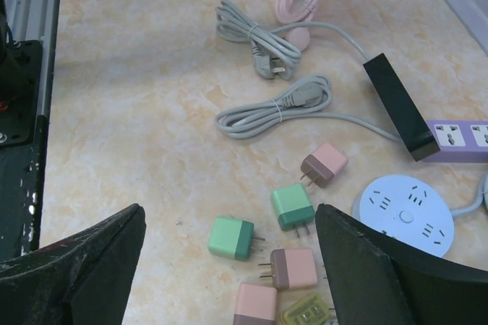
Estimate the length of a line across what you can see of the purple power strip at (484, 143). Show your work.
Physical span: about 5.6 cm
Endpoints: (484, 162), (485, 120)
Apparent span = sqrt((485 - 484)^2 + (162 - 120)^2) = 42 px
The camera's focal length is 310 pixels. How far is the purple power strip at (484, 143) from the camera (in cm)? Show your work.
Depth = focal length * physical span / apparent span = 310 * 5.6 / 42 = 41.3 cm
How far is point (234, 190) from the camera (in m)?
0.400
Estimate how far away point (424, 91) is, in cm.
47.9
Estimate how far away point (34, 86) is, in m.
0.458
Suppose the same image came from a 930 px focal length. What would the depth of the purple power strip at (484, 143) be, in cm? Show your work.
Depth = focal length * physical span / apparent span = 930 * 5.6 / 42 = 124.0 cm
